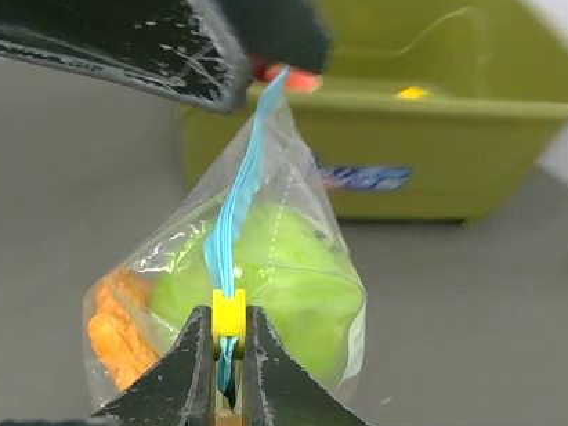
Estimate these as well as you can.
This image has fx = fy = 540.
Of the small yellow slider at x=228, y=314 and the spot at pixel x=54, y=320, is the latter farther from the camera? Yes or no?
yes

I want to know how far the spot at pixel x=409, y=186 is from the camera. No need to be exact. Tell me briefly.
Estimated at 0.50 meters.

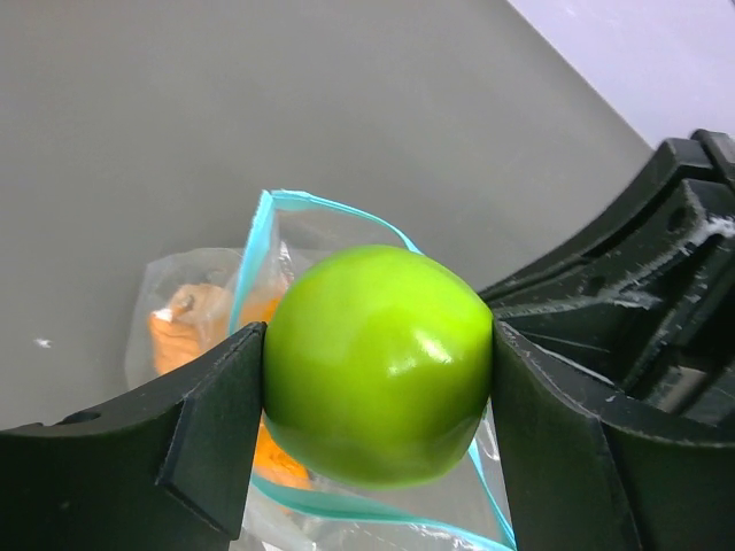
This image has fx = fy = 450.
Of the single zip-top bag at x=206, y=288 and the spot at pixel x=546, y=32, is the latter farther from the camera? Yes or no?
yes

I want to know how far the spot at pixel x=418, y=99 is from the camera. No need to be exact. Tell me briefly.
Estimated at 0.39 meters.

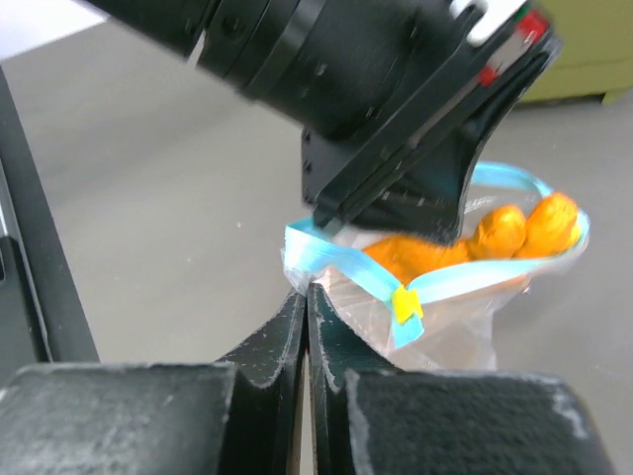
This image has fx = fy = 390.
Of the small yellow slider at x=406, y=306 and the spot at pixel x=576, y=65, is the latter farther from the camera? Yes or no?
yes

I want to know how far the zip-top bag at x=449, y=331 is from the camera. No need to be exact. Tell me briefly.
Estimated at 0.28 meters.

